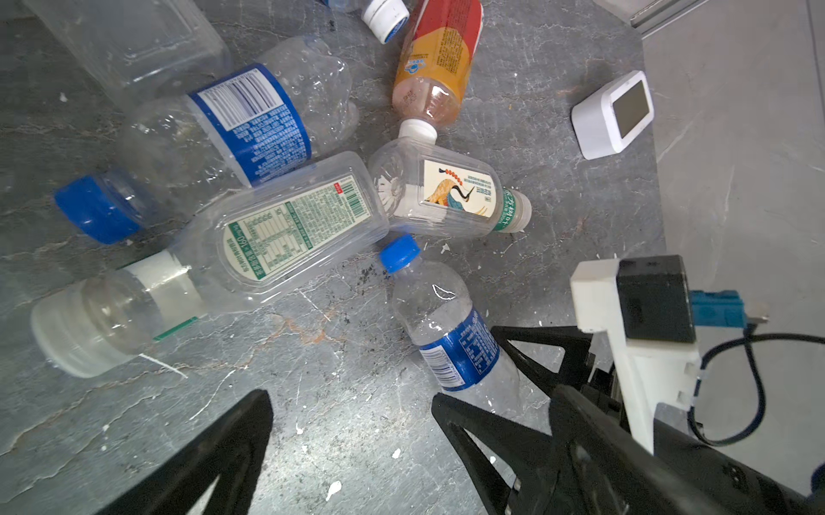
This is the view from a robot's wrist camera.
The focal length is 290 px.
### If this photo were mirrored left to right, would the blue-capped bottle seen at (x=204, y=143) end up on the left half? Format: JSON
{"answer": "no"}

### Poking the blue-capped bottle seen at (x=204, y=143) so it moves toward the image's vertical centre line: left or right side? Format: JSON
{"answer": "left"}

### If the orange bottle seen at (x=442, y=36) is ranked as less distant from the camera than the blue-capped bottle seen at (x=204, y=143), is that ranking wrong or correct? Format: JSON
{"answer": "wrong"}

